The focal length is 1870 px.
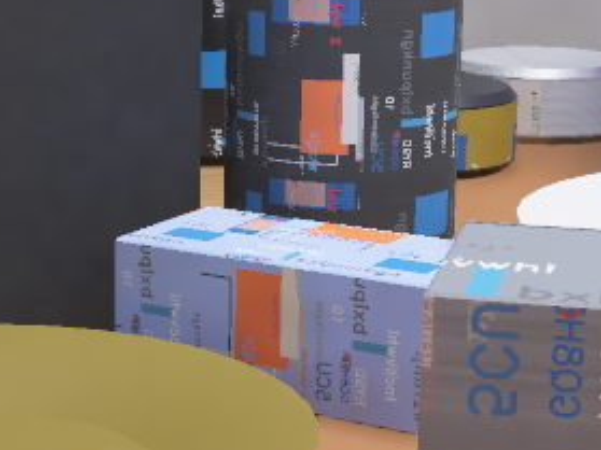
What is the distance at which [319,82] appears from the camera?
1.803 feet

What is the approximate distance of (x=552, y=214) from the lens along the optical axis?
636mm

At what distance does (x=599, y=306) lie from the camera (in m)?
0.332

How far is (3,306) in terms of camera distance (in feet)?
1.741

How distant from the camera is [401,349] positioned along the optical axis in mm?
471

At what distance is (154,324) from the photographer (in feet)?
1.658

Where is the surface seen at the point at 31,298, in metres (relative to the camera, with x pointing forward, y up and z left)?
(0.536, -0.021, 0.078)

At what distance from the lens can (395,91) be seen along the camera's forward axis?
1.813ft

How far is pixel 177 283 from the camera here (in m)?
0.499

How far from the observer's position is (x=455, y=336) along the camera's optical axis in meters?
0.338
